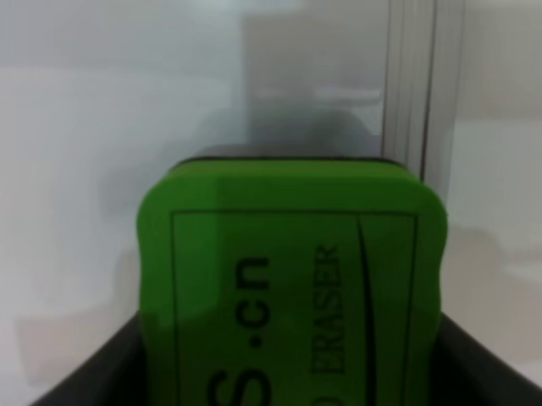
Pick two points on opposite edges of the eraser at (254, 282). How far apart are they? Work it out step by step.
Actual size: about 5.4 cm
Edges: (141, 282), (439, 282)
Size in the image = 439 - 141 = 298 px
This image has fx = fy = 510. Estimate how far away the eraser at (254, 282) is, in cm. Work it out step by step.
Distance = focal length * actual size / size in the image = 510 * 5.4 / 298 = 9.2 cm
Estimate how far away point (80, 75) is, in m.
0.14
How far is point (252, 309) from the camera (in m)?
0.09
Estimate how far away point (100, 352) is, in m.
0.09
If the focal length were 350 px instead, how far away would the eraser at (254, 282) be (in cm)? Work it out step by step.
Distance = focal length * actual size / size in the image = 350 * 5.4 / 298 = 6.3 cm
